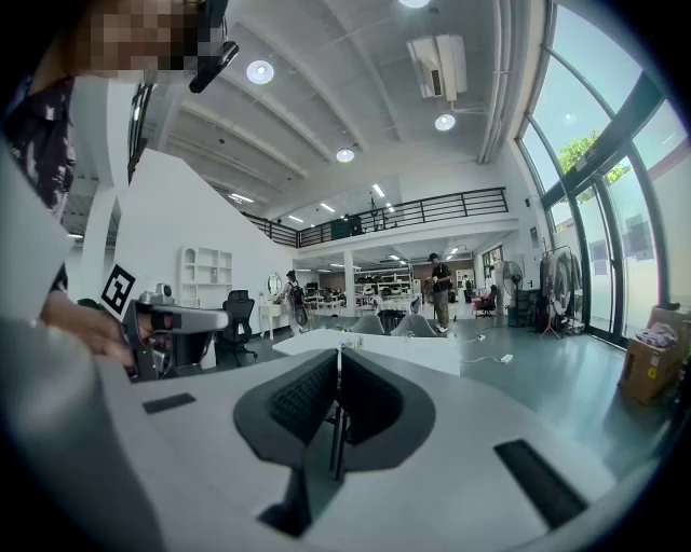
(1) How much distance separates the camera from the spot at pixel [400, 231], in feet?
Solution: ~14.4 feet
(2) How much distance separates the camera from the spot at pixel [278, 262], in feet?
Solution: ~14.5 feet
(3) How much distance separates the camera from the spot at pixel [469, 330], in feet?
Solution: ~9.8 feet
(4) How much distance separates the camera from the spot at pixel [418, 141], in feet?
Solution: ~13.0 feet
(5) How much distance separates the camera from the spot at pixel [390, 195], in feet?
Solution: ~16.8 feet
(6) How much distance separates the camera from the spot at pixel [323, 127], in feet?
Solution: ~12.7 feet
